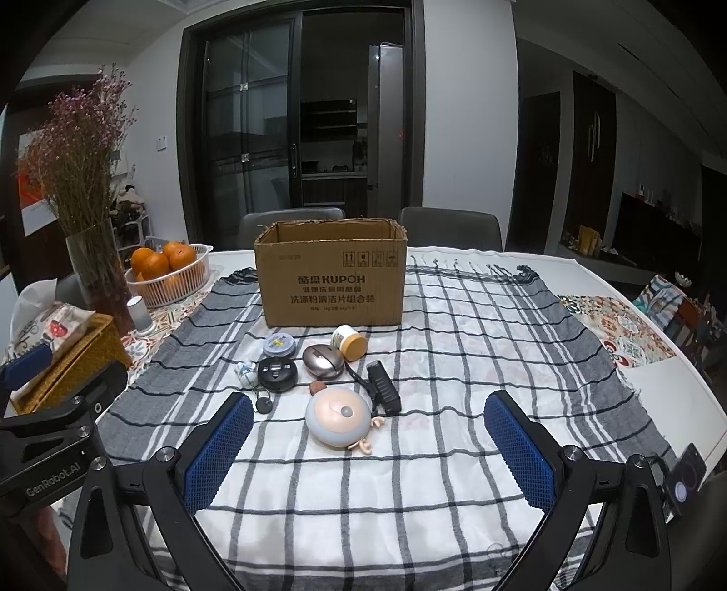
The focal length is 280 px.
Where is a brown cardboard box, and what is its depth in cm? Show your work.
Position in the image: (321, 272)
Edges: (258, 274), (404, 271)
Size in the image = √((404 - 258)² + (274 - 271)²) = 146 px
Real size ≈ 22.6 cm
Depth = focal length × real size / size in the image = 280 × 22.6 / 146 = 43.3 cm
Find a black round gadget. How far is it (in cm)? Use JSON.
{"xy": [276, 374], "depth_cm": 33.8}
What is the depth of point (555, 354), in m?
0.401
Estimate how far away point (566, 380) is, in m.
0.347
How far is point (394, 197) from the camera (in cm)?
175.1
